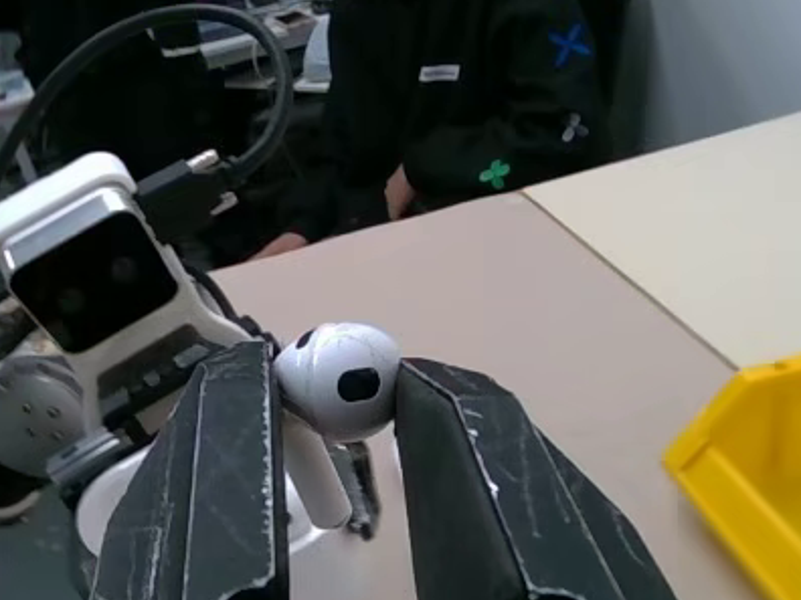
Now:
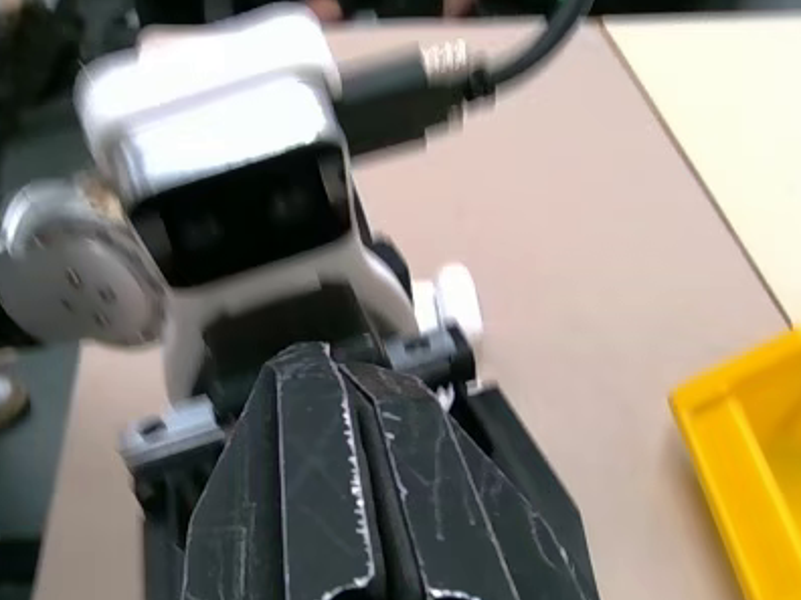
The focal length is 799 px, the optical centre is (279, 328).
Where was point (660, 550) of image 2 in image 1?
[698, 597]
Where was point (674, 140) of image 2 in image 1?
[609, 264]
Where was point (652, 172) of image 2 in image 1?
[598, 294]
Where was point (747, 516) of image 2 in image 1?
[754, 538]
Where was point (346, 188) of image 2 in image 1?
moved
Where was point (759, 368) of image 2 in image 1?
[723, 415]
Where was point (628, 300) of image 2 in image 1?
[607, 398]
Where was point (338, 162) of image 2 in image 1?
moved
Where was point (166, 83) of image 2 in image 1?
moved
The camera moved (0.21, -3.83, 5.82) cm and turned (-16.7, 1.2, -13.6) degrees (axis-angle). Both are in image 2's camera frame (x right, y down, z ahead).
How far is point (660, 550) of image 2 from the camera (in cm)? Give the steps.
Match in image 1: (698, 597)
Lens distortion: small
Corrected for the turn = (698, 597) rotated by (16.7, -1.2, 13.6) degrees = (607, 436)
Disparity in y = 436 - 550 = -114 px
Pixels from centre = 436 - 328 = 108 px
Depth = (focal length * move down - pixels from centre * move ahead) / disparity = (799 * (-3.83) - 108 * 5.82) / (-114) = (-3060.17 - 628.56) / (-114) = -3688.73 / (-114) = 32.4 cm
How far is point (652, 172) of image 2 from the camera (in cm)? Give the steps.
Match in image 1: (598, 294)
Lens distortion: small
Corrected for the turn = (598, 294) rotated by (16.7, -1.2, 13.6) degrees = (619, 134)
Disparity in y = 134 - 172 = -38 px
Pixels from centre = 134 - 328 = -194 px
Depth = (focal length * move down - pixels from centre * move ahead) / disparity = (799 * (-3.83) - (-194) * 5.82) / (-38) = (-3060.17 - (-1129.08)) / (-38) = -1931.09 / (-38) = 50.8 cm
